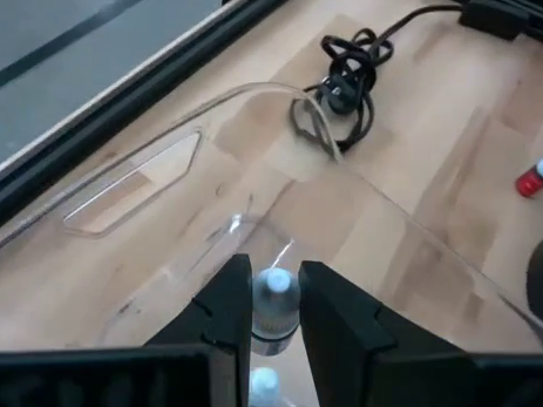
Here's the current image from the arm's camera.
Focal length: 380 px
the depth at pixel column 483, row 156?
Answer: 32.7 cm
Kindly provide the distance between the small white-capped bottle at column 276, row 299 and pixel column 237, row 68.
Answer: 27.7 cm
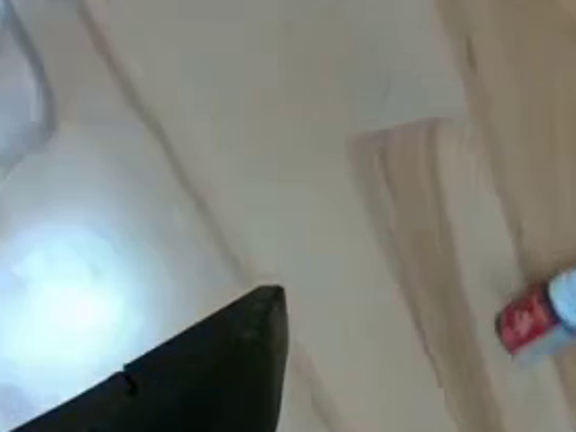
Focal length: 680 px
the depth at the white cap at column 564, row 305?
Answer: 19.3 cm
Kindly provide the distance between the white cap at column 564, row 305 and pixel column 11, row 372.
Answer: 24.6 cm
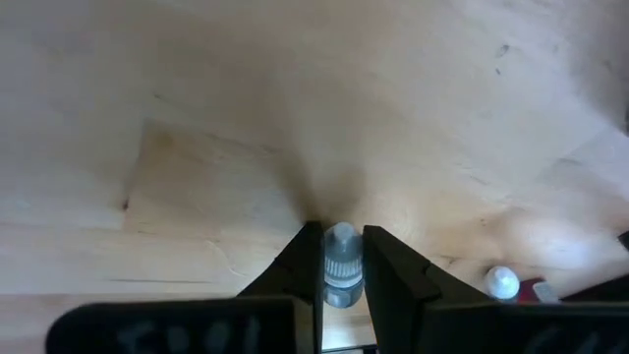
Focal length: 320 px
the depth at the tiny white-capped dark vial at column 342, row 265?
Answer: 10.5 cm
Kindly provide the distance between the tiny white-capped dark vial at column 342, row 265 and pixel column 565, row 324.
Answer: 7.3 cm
